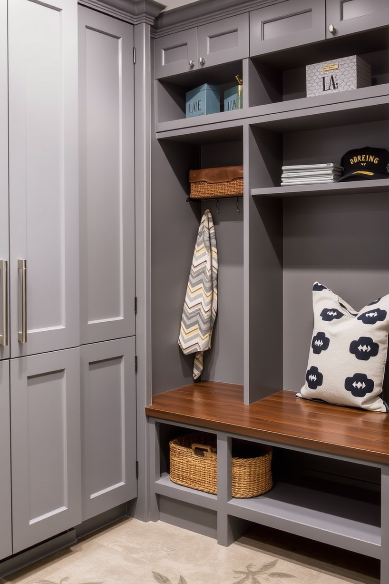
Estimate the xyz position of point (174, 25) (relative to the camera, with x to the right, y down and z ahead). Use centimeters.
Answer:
(-10, -136, 292)

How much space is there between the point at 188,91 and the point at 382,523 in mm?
2316

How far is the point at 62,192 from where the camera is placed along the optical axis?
2.53 meters

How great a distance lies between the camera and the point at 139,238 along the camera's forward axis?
292 cm

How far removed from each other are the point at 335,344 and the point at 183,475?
3.23ft

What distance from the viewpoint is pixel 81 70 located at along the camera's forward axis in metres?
2.62

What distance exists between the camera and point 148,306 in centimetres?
295

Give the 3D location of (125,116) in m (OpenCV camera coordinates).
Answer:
(-0.34, -0.87, 2.86)

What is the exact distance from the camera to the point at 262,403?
112 inches

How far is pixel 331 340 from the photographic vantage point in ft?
8.78

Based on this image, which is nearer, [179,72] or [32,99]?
[32,99]

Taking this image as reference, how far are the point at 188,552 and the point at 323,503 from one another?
0.64 m

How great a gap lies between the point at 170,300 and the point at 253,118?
104 cm

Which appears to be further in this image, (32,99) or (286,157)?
(286,157)

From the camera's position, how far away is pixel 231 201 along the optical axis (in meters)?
3.20

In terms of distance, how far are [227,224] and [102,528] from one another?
5.55 feet

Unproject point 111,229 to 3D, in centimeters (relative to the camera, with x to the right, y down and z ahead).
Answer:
(-40, -30, 281)

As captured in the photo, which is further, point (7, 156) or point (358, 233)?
point (358, 233)

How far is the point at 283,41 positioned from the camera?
8.48 ft

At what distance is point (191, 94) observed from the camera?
121 inches

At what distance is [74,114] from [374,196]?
1.44m
